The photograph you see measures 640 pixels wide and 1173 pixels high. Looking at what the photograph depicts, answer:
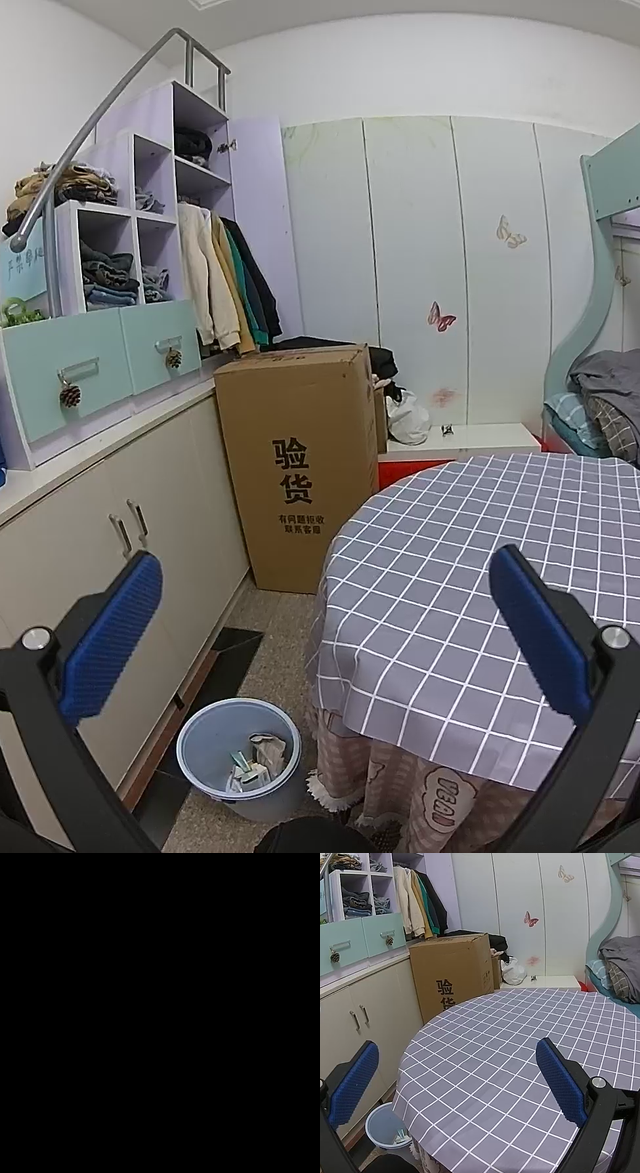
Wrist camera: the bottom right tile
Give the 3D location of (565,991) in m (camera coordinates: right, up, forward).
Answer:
(0.276, 0.063, 0.618)

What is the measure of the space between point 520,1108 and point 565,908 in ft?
5.370

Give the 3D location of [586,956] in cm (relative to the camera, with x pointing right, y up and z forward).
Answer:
(92.3, 44.2, 153.4)

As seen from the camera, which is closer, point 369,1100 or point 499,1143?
point 499,1143

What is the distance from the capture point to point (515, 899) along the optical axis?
1490 millimetres

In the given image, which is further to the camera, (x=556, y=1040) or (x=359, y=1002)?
(x=359, y=1002)

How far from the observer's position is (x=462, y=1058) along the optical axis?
0.388m

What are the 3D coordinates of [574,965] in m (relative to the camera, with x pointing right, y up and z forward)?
(0.835, 0.383, 1.613)

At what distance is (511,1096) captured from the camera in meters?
0.291

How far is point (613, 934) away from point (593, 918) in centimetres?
23.0

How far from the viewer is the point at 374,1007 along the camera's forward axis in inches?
38.32

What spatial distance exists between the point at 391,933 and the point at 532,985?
3.575 ft

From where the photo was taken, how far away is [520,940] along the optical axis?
1.650m

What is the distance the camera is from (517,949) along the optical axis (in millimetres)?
1690

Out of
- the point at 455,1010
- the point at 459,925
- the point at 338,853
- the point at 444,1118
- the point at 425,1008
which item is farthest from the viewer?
the point at 459,925

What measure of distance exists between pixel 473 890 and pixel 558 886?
0.743 metres

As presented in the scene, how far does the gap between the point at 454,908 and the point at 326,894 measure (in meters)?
1.114

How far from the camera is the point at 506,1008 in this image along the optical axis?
0.562 metres

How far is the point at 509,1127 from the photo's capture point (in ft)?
0.791

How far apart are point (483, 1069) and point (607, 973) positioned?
132.5cm

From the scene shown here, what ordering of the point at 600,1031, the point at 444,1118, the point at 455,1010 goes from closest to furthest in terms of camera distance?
the point at 444,1118
the point at 600,1031
the point at 455,1010

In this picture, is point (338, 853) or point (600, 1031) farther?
point (338, 853)

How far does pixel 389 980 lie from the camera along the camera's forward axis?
3.500 feet
